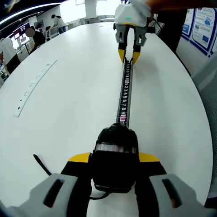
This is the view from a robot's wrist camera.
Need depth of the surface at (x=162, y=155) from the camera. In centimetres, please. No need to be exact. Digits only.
14
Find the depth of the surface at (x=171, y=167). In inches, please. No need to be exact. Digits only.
5
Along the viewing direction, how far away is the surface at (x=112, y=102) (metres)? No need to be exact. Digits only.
0.21
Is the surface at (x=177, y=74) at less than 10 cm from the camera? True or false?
false
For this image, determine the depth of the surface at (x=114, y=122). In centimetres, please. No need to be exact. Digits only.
18
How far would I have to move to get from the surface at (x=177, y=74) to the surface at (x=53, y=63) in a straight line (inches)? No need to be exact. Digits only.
20
